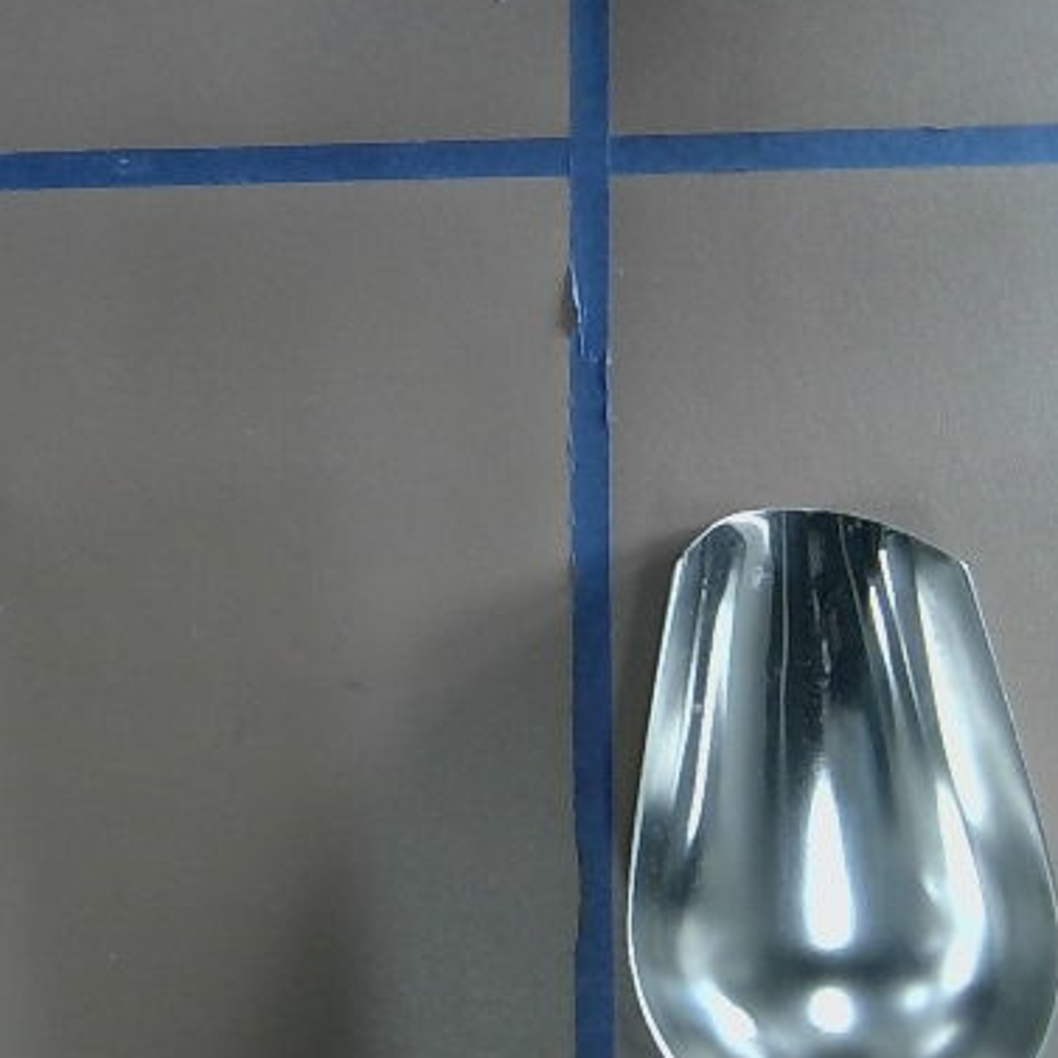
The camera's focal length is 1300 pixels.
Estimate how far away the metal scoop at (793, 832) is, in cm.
30.9
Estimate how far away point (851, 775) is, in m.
0.318
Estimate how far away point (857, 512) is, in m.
0.334
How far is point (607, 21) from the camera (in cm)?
33.8
